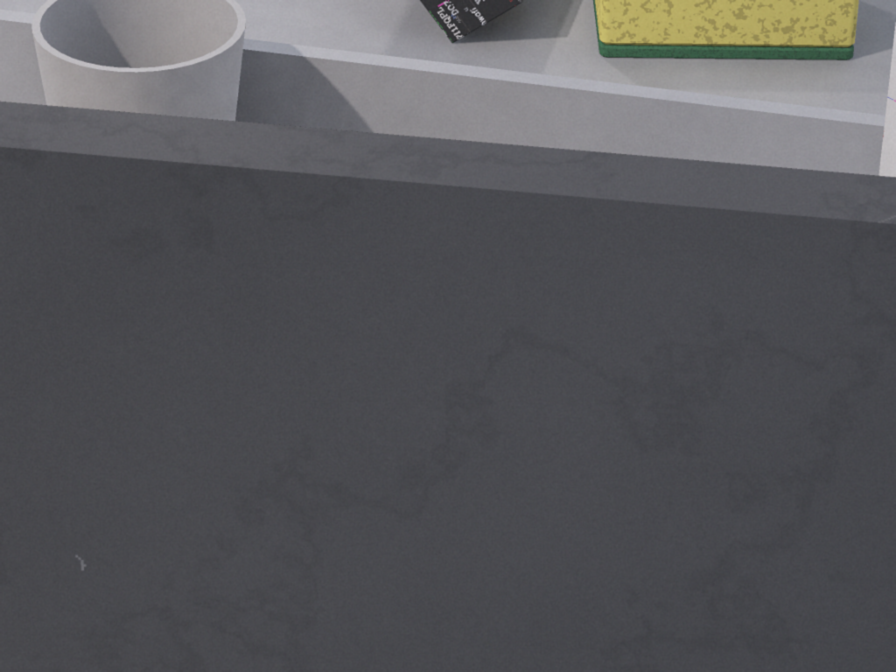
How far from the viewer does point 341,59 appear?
1.165 m

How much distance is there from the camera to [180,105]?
3.632 feet

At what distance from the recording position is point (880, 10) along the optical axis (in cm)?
137.1

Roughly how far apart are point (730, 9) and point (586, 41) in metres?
0.068

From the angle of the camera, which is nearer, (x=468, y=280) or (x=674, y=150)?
(x=468, y=280)

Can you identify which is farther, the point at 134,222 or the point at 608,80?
the point at 608,80

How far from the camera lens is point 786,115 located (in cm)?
113.4

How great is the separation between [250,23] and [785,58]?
0.241 metres

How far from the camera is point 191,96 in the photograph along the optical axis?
1107 millimetres

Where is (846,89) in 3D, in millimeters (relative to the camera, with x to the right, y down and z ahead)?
(174, -108, 1305)

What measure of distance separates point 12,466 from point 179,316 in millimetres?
61

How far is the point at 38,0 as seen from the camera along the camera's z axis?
1364 millimetres

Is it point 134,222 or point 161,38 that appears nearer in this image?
point 134,222

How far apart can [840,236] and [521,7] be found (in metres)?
0.756

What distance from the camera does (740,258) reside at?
0.630m

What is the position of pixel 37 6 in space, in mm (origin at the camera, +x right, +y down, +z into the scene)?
(-187, -150, 1359)

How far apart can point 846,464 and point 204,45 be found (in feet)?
1.827

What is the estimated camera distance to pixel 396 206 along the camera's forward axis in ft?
2.083

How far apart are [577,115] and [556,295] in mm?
518

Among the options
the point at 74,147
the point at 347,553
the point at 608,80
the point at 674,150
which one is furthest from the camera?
the point at 608,80

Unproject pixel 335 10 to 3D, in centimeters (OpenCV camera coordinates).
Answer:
(-5.1, -14.9, 136.1)

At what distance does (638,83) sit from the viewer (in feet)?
4.286

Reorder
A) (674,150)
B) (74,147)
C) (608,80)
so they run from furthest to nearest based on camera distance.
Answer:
(608,80) → (674,150) → (74,147)
